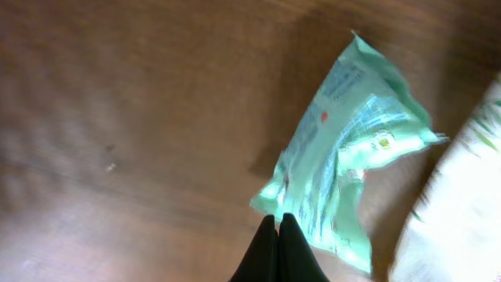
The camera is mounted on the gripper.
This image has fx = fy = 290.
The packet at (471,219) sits 12.6 cm from the gripper's fingertips.
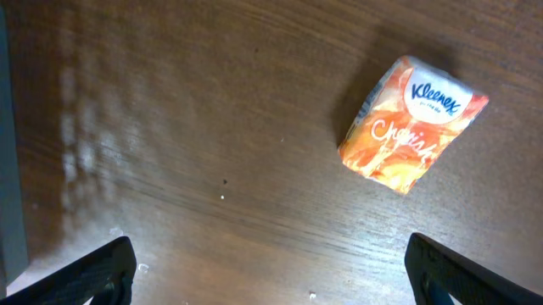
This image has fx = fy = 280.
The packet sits 12.4 cm from the gripper's fingertips.
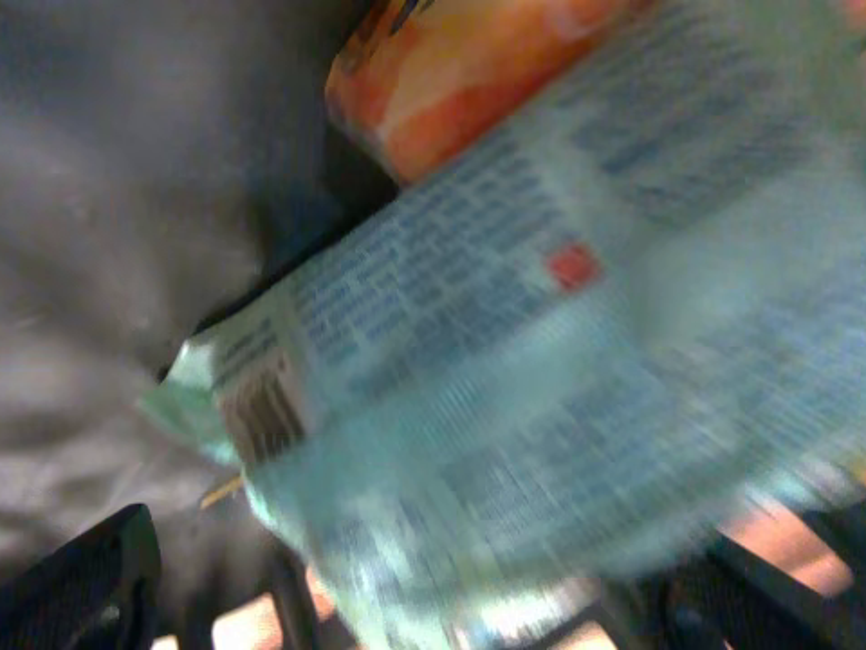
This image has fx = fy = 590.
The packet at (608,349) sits 4.7 cm from the gripper's fingertips.
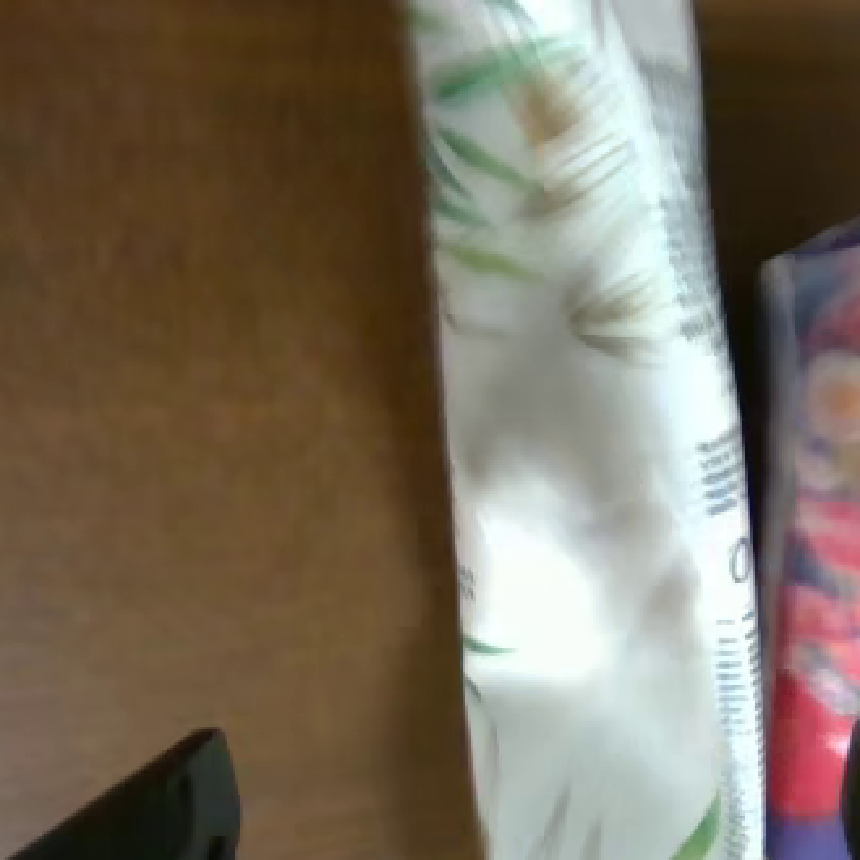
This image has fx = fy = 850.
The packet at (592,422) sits 4.8 cm from the gripper's fingertips.
